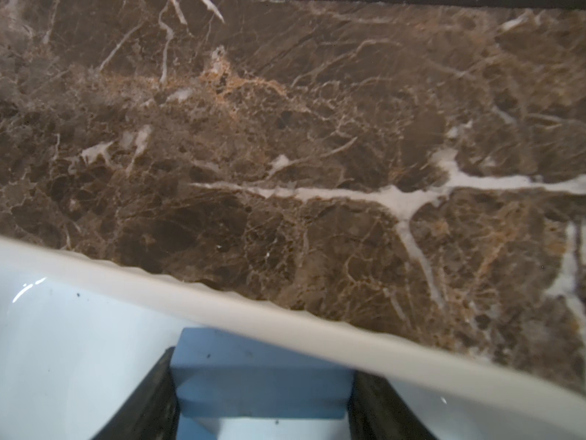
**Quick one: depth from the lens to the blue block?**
2.9 inches

